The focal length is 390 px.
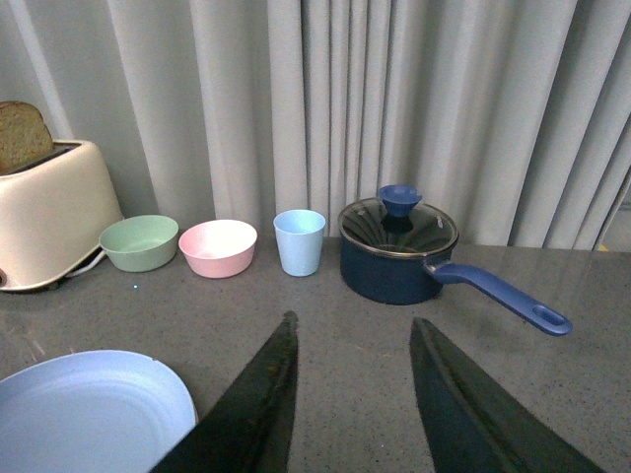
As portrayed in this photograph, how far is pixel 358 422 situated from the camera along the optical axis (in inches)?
14.86

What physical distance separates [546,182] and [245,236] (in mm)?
488

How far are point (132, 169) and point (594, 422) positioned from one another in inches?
29.01

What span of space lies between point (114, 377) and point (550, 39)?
65.5cm

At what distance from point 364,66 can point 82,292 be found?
1.670 ft

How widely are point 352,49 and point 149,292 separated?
17.30 inches

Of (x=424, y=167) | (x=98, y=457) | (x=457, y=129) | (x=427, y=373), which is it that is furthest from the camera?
(x=424, y=167)

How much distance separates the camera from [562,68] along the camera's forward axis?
21.37 inches

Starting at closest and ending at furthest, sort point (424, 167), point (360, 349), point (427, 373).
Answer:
1. point (427, 373)
2. point (360, 349)
3. point (424, 167)

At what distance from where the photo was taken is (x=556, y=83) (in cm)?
55.5

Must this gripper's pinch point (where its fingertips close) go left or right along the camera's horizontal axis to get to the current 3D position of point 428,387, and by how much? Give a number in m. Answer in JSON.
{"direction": "right", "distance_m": 0.017}

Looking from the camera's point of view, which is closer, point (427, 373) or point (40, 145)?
point (427, 373)

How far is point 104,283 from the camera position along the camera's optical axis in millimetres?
574

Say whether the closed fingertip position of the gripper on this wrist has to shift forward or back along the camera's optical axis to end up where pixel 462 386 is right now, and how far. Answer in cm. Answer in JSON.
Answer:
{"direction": "back", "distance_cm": 2.7}

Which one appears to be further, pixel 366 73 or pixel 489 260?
pixel 489 260

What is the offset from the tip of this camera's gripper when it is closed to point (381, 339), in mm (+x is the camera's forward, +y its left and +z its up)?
(378, -72, -97)

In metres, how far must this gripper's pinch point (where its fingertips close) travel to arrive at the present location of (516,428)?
0.045

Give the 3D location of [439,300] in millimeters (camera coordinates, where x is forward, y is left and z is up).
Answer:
(549, -173, -82)

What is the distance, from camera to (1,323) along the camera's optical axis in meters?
0.500

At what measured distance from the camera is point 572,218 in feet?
2.123

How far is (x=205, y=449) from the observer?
5.9cm

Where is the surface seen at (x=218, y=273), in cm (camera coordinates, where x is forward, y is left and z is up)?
(57.6, 14.3, -4.7)

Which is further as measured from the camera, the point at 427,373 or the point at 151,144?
the point at 151,144

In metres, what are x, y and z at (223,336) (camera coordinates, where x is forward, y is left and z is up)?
(0.482, 0.114, -0.117)

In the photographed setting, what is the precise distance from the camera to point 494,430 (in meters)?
0.063

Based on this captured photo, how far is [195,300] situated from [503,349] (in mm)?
402

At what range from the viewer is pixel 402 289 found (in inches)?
20.51
